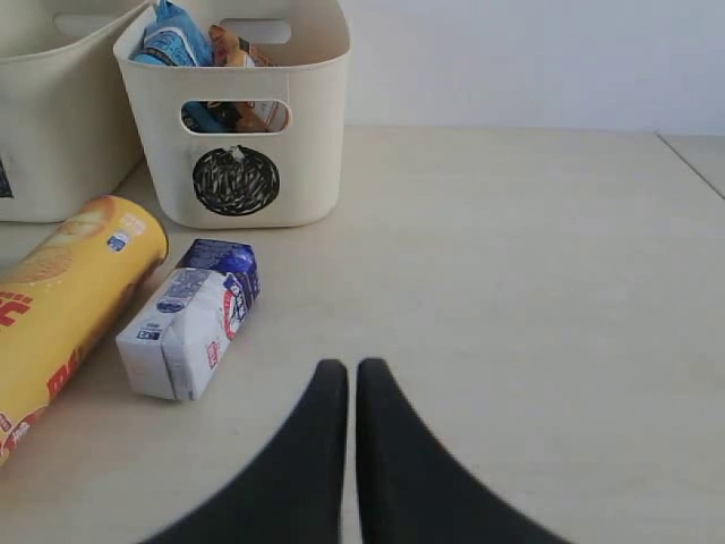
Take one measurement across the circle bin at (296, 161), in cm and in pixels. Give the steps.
Physical size ≈ 15.8 cm
Edge pixels: (134, 114), (343, 114)
Size in the image = 343 - 134 = 209 px
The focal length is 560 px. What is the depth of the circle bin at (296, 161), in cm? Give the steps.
Distance = focal length × physical size / size in the image = 560 × 15.8 / 209 = 42.3 cm
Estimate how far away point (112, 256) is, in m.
0.36
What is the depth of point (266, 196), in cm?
45.9
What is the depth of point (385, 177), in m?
0.57
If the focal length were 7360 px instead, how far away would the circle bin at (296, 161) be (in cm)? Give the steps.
Distance = focal length × physical size / size in the image = 7360 × 15.8 / 209 = 556.4 cm
